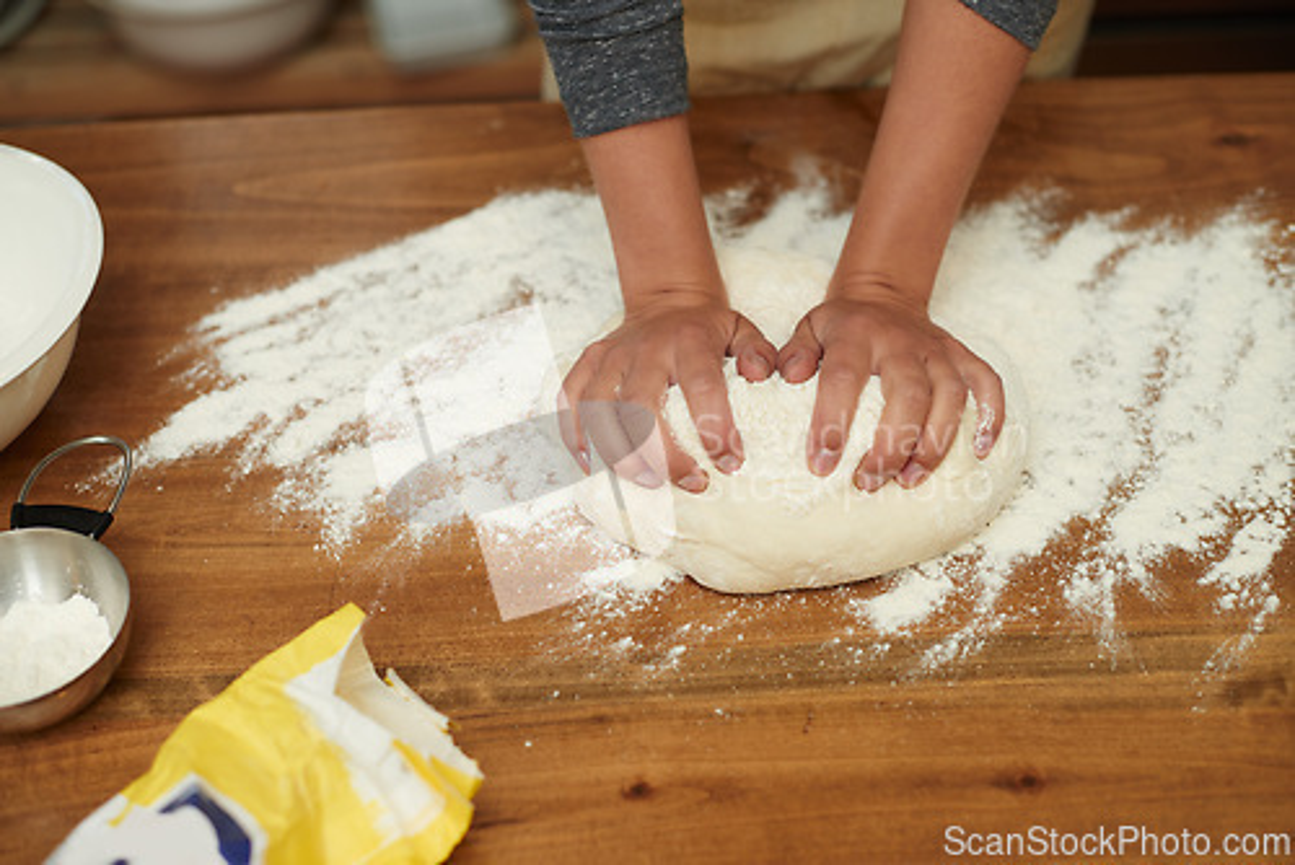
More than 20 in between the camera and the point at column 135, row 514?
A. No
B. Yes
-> B
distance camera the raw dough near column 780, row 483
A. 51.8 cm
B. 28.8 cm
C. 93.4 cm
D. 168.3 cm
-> C
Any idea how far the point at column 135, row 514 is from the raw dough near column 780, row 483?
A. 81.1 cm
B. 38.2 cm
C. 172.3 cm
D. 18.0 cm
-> B
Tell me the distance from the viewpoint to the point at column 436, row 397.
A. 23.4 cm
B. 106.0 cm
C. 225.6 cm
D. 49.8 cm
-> B
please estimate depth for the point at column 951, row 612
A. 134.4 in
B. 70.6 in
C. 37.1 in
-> C
